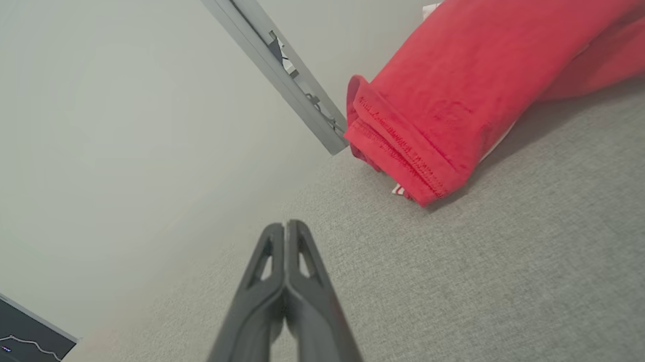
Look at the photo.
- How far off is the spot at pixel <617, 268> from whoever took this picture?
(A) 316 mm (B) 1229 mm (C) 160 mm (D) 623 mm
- C
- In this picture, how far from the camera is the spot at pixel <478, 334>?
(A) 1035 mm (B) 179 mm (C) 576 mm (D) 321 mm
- B
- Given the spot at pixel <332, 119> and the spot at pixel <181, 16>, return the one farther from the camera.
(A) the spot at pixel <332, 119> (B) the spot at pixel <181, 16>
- A
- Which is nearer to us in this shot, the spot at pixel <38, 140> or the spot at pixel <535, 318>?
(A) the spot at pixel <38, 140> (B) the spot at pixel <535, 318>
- B
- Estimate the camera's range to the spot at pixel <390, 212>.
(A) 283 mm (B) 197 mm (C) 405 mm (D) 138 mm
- A
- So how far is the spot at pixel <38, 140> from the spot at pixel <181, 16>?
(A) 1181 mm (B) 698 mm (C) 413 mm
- C
